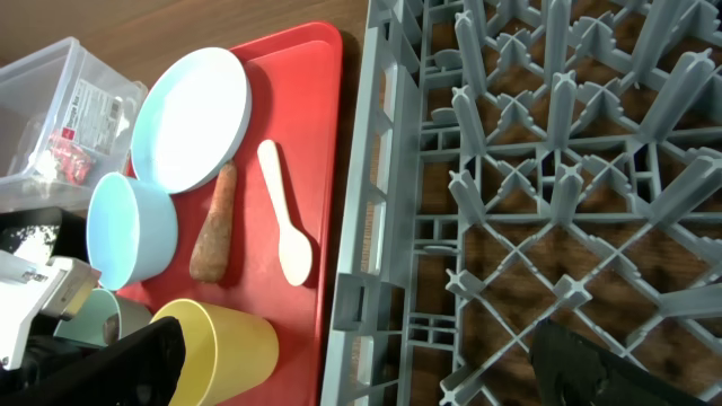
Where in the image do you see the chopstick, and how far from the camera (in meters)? I don't see a chopstick.
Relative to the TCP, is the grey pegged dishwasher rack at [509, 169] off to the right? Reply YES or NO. YES.
